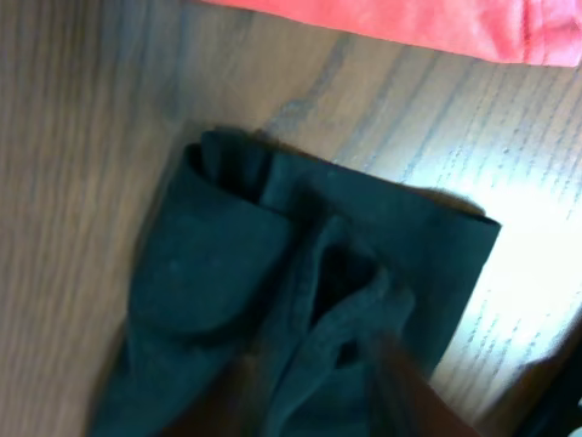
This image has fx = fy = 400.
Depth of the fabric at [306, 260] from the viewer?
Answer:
Around 16.3 cm.
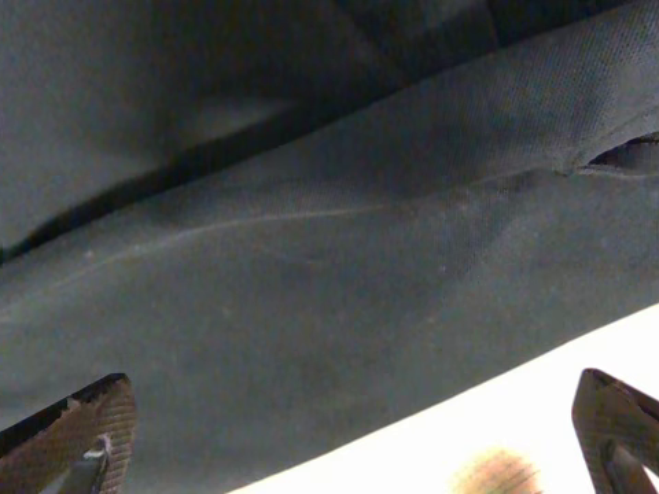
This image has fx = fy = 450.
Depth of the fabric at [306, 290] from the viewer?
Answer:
Around 16.8 cm.
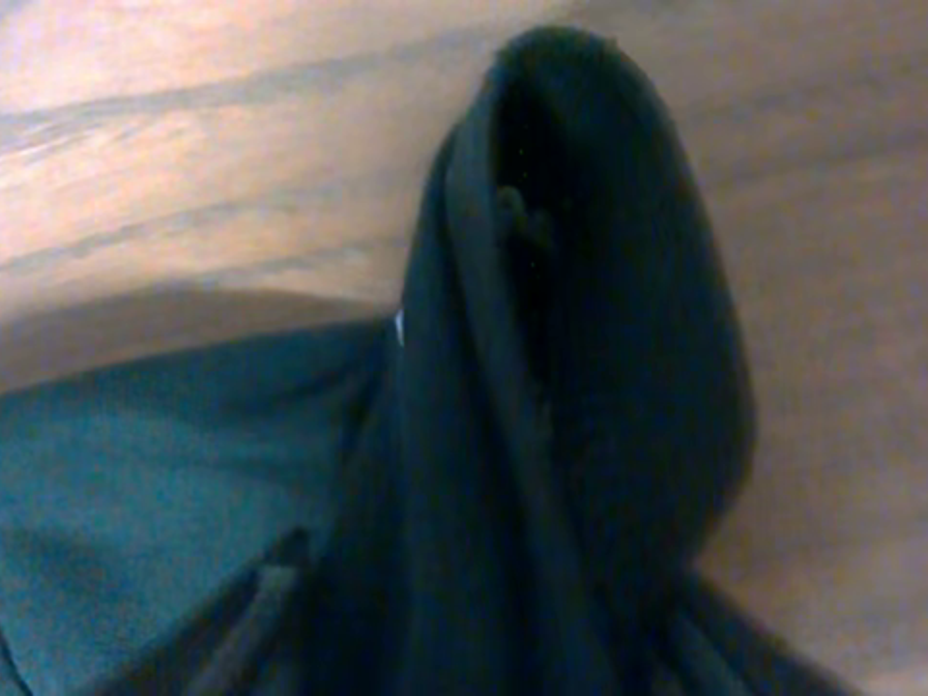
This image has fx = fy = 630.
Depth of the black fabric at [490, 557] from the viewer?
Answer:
Around 8.6 cm.
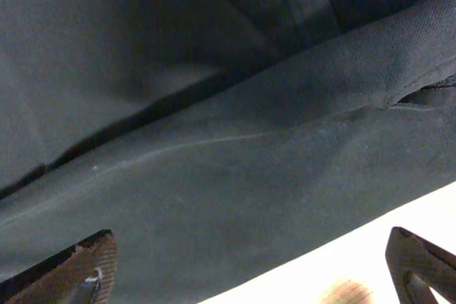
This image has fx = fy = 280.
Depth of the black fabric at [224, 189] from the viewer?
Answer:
Around 17.0 cm.
